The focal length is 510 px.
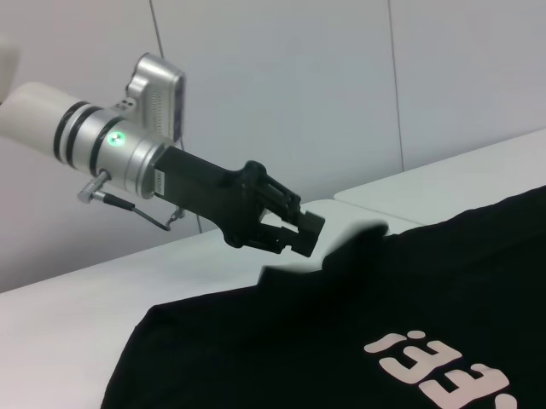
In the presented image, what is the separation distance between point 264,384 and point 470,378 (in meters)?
0.144

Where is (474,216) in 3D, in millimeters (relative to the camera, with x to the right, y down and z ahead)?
(247, 12, 653)

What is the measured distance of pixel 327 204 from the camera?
831 millimetres

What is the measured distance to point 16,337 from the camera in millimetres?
539

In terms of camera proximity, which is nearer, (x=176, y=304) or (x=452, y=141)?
(x=176, y=304)

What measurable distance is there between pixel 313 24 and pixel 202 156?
285mm

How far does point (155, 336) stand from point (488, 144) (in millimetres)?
819

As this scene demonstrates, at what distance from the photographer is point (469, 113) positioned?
1.010 meters

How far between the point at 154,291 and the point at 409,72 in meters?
0.617

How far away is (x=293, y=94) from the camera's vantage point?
0.871 m

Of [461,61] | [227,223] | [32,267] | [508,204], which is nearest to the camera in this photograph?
[227,223]

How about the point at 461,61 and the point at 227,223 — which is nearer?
the point at 227,223

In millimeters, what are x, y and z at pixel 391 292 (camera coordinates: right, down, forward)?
(107, 82, 490)

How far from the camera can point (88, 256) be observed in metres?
0.792

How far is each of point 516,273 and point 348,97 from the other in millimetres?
500

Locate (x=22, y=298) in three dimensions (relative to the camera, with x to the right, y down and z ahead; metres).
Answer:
(-0.314, 0.114, 0.641)

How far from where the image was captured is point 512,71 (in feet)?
3.356

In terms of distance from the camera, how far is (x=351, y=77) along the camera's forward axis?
2.964 feet

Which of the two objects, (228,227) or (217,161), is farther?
(217,161)

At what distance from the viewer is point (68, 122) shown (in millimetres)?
466

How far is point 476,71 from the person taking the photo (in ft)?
3.260

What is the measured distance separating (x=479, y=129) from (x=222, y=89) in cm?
52.8

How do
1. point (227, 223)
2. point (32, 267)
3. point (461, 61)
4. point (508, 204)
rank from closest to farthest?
point (227, 223) → point (508, 204) → point (32, 267) → point (461, 61)
